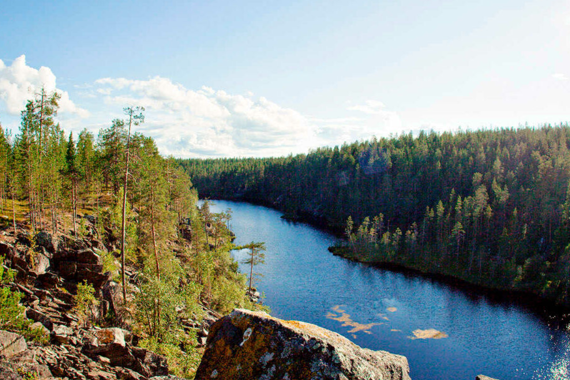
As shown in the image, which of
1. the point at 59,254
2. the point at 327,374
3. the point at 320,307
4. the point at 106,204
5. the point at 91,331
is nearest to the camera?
the point at 327,374

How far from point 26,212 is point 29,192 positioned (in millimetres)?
7438

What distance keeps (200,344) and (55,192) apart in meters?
34.6

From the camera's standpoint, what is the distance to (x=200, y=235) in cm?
6868

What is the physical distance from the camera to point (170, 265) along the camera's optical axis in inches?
1834

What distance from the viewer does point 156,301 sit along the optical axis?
3048 cm

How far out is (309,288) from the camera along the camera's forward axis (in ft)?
239

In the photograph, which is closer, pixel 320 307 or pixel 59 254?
pixel 59 254

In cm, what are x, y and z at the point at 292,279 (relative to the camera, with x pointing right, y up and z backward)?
(178, -1743, -7762)

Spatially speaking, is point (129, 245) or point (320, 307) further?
point (320, 307)

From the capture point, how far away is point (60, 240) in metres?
44.0

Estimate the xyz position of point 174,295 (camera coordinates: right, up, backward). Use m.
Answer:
(-8.42, -8.36, -32.64)

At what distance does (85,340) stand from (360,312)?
1840 inches

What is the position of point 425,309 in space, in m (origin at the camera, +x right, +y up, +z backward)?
(23.60, -20.13, -64.54)

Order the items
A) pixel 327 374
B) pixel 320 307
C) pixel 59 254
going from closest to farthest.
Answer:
pixel 327 374 < pixel 59 254 < pixel 320 307

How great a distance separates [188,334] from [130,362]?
1280 centimetres

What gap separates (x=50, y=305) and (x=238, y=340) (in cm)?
2581

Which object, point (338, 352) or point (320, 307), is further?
point (320, 307)

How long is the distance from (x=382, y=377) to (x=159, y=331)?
25.0 meters

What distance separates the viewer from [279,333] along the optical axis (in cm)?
778

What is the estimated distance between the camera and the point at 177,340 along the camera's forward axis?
29819mm

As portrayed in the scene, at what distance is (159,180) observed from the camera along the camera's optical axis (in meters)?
48.2

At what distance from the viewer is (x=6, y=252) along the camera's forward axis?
113ft
